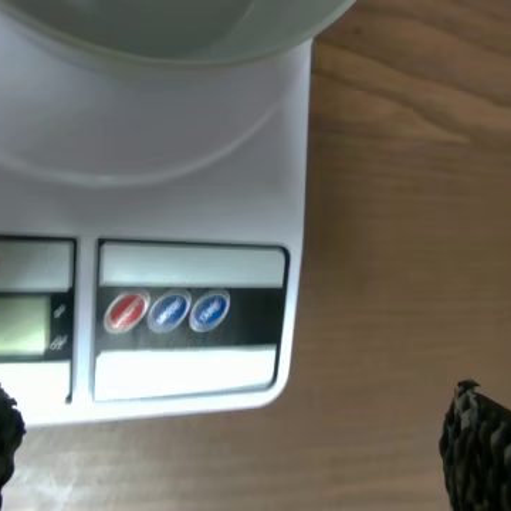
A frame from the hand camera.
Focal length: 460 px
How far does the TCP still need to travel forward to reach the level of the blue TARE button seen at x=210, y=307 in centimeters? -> 6.7 centimetres.
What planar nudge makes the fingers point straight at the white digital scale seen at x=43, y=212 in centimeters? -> 5.7 centimetres left, 2.3 centimetres up.
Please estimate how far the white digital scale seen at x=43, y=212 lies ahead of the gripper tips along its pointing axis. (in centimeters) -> 6.1 centimetres.
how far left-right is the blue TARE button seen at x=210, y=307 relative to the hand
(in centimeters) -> 0.8 centimetres left.
